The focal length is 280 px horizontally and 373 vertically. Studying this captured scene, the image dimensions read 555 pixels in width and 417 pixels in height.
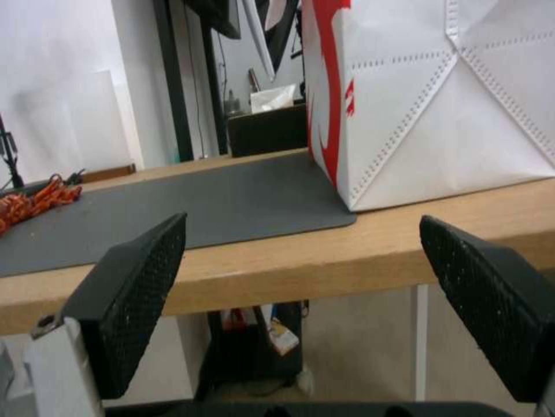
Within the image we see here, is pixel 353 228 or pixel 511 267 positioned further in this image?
pixel 353 228

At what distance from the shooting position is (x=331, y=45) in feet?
0.87

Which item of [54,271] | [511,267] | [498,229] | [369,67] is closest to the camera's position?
[511,267]

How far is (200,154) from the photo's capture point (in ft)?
4.05

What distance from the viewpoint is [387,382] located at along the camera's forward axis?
109.6 cm

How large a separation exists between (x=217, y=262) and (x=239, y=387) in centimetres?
109.4

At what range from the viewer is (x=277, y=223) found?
281 mm

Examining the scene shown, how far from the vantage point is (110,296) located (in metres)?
0.07

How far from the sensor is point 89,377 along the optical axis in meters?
0.06

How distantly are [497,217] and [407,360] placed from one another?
112.4cm

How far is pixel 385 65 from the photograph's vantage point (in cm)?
23.2

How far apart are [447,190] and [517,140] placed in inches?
2.72

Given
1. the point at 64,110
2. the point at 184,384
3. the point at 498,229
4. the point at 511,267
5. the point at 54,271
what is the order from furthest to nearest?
the point at 184,384
the point at 64,110
the point at 54,271
the point at 498,229
the point at 511,267

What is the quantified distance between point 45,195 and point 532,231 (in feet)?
2.46

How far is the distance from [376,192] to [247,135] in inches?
21.17

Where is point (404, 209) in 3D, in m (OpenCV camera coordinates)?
(0.116, -0.002, 0.258)

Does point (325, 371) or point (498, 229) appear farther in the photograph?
point (325, 371)

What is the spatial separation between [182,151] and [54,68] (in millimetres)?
417

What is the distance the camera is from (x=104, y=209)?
46.4 centimetres

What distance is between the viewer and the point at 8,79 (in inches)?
33.75

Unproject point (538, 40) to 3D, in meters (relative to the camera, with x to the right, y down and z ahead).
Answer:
(0.219, -0.110, 0.235)

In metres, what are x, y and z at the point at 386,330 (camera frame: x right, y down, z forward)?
(0.506, 0.418, 1.326)

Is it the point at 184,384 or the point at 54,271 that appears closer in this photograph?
the point at 54,271
